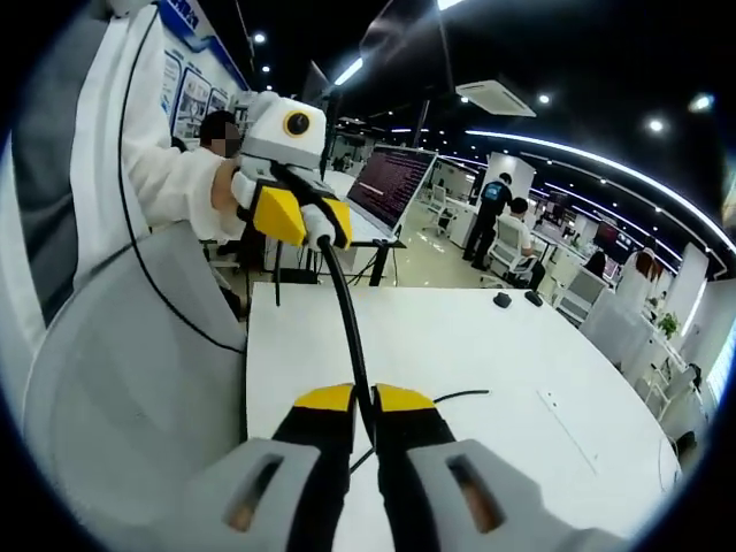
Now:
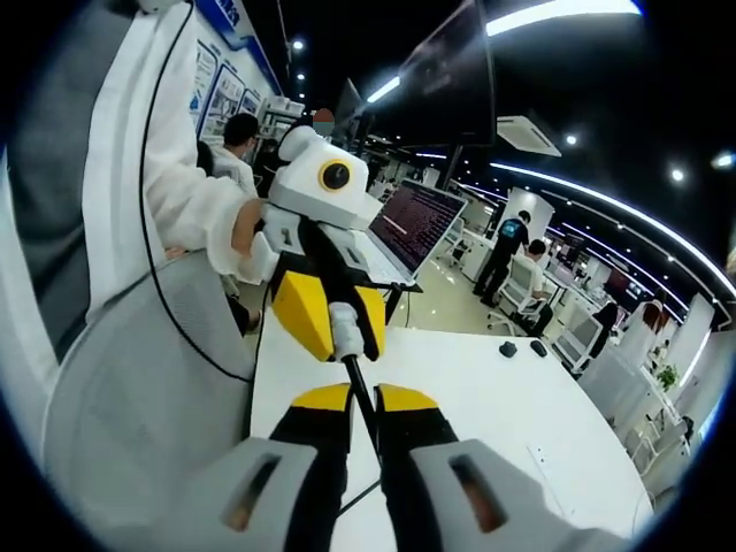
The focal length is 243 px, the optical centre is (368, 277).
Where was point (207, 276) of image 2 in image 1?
[189, 246]
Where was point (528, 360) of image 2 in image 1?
[524, 310]
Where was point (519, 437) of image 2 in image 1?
[526, 385]
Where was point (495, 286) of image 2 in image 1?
[484, 249]
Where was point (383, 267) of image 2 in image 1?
[363, 227]
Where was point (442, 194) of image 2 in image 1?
[413, 152]
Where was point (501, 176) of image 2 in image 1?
[479, 142]
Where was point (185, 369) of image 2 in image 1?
[173, 338]
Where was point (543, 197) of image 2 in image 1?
[523, 159]
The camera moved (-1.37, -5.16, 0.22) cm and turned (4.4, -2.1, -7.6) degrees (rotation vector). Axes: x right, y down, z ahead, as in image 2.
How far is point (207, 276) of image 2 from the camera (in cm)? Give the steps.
In image 1: (189, 246)
Lens distortion: too large to triangulate
Depth ≈ 27.9 cm
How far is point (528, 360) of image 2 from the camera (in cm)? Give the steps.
In image 1: (524, 310)
Lens distortion: too large to triangulate
Depth ≈ 74.5 cm
